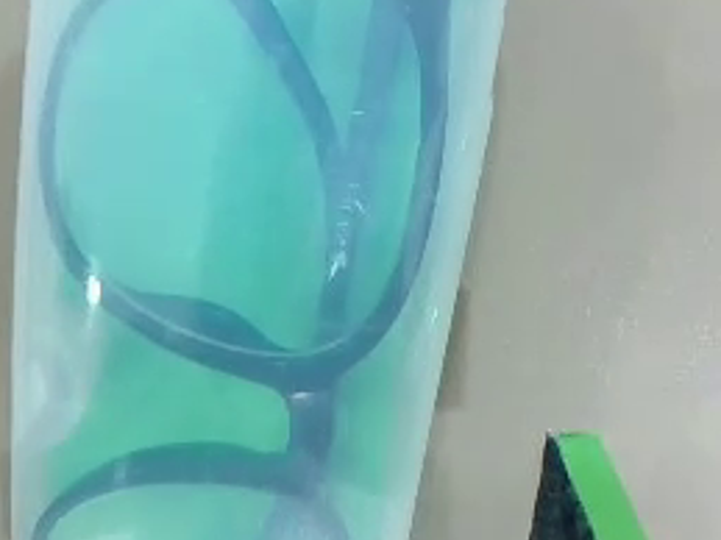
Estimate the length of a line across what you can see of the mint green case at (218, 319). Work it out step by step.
True size ≈ 6.2 cm
Endpoints: (15, 305), (446, 335)
Apparent size = √((446 − 15)² + (335 − 305)²) = 432 px
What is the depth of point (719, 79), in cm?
16.0
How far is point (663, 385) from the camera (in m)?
0.176
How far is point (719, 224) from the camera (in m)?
0.167
